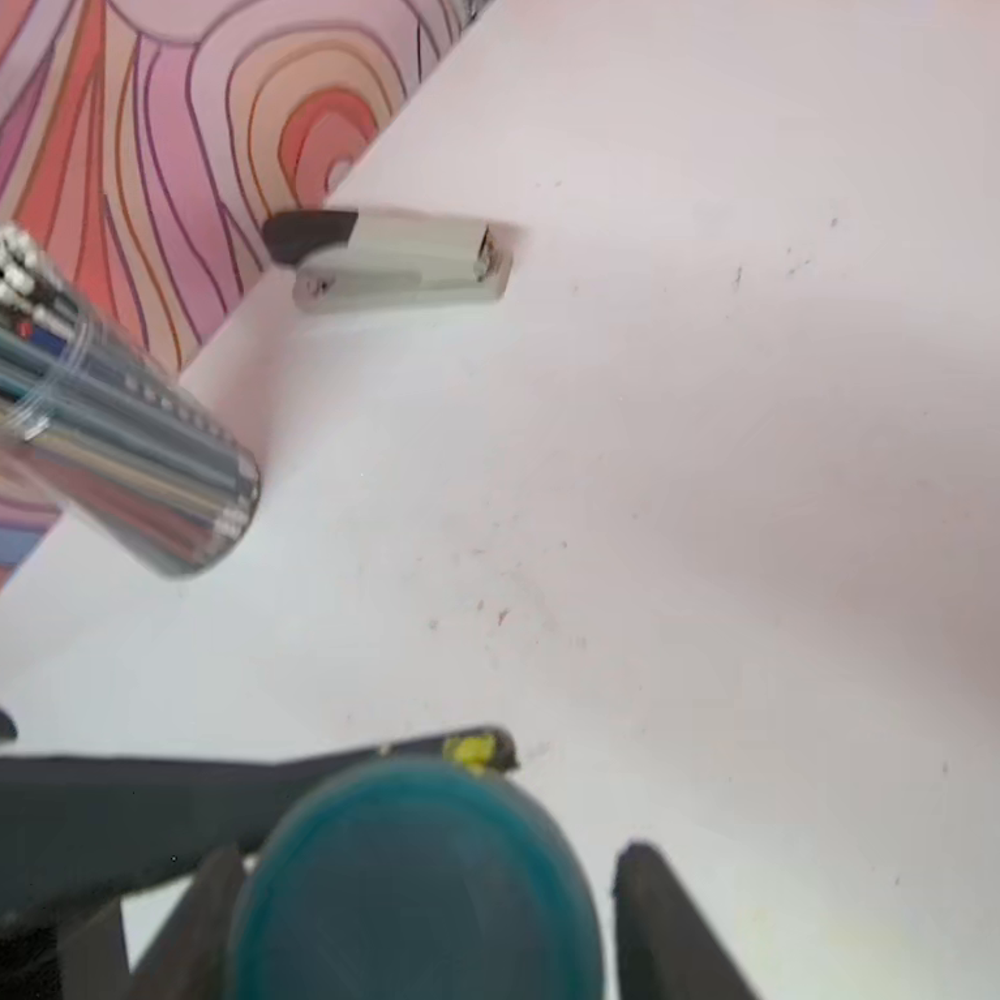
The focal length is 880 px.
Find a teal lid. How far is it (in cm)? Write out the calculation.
Position in the image: (408, 968)
Edge pixels: (227, 967), (604, 967)
Span in pixels = 604 - 227 = 377 px
Real span ≈ 3.3 cm
Depth = focal length * real span / span in pixels = 880 * 3.3 / 377 = 7.7 cm
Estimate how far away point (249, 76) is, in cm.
64.2
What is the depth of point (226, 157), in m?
0.651
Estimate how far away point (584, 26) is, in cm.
61.1
